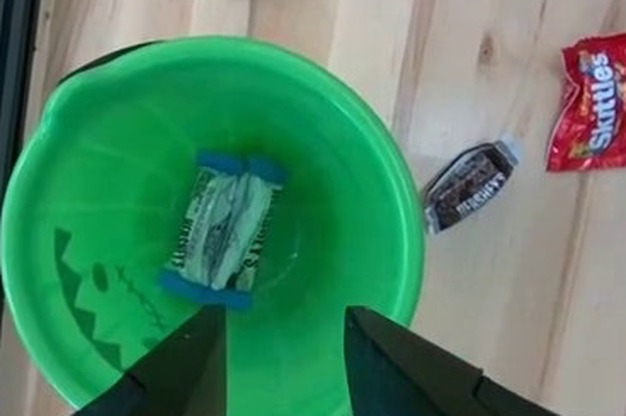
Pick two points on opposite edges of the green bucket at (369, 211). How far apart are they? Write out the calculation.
Physical size ~ 16.8 cm
Edges: (14, 171), (416, 308)
Size in the image = sqrt((416 - 14)**2 + (308 - 171)**2) = 425 px
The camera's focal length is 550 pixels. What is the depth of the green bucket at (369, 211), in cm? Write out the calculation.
Distance = focal length * physical size / size in the image = 550 * 16.8 / 425 = 21.7 cm
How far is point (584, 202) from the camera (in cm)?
33.2
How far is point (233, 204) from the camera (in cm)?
32.5
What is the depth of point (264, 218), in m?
0.33
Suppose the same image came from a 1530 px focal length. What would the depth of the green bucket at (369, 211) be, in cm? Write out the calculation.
Distance = focal length * physical size / size in the image = 1530 * 16.8 / 425 = 60.5 cm
